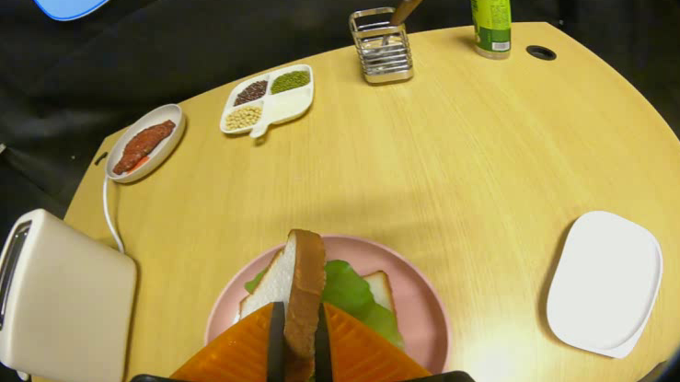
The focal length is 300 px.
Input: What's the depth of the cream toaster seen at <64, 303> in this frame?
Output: 179 millimetres
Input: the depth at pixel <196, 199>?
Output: 370 millimetres
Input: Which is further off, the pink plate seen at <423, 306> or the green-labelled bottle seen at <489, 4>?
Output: the green-labelled bottle
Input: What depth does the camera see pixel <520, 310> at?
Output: 192 millimetres
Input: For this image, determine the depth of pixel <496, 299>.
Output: 205 millimetres
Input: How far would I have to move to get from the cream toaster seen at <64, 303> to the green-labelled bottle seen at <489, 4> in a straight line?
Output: 653 millimetres
